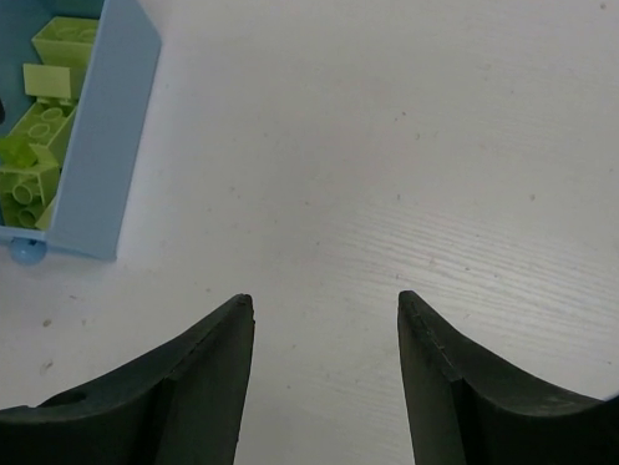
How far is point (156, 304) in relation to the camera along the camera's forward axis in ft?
1.052

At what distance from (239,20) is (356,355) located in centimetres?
25.0

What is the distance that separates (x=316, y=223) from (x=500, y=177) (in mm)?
124

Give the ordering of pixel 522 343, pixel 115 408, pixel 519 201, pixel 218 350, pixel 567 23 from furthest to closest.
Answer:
pixel 567 23
pixel 519 201
pixel 522 343
pixel 218 350
pixel 115 408

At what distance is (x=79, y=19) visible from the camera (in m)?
0.344

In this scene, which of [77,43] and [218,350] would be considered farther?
[77,43]

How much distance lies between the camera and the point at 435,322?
11.3cm

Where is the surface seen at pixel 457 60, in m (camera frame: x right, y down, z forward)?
(0.103, -0.120, 0.337)

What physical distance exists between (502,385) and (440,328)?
0.033 meters

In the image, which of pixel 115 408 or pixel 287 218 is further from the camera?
pixel 287 218

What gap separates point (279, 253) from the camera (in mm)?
319

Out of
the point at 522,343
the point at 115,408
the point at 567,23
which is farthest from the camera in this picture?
the point at 567,23

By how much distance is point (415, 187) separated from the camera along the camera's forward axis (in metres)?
0.320

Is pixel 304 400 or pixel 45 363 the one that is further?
pixel 45 363

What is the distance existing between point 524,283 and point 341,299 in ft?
0.377

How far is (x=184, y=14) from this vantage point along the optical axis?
0.368m

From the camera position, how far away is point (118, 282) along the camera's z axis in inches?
12.88

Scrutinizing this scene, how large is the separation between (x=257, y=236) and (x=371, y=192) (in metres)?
0.080

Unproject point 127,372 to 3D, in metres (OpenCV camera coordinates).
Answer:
(-0.033, 0.025, 0.090)

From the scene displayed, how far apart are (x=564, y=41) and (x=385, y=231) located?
7.32 inches

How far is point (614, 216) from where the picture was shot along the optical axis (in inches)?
11.85

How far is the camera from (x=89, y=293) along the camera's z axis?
328 mm

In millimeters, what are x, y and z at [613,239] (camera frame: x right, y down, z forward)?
(193, 5, 298)
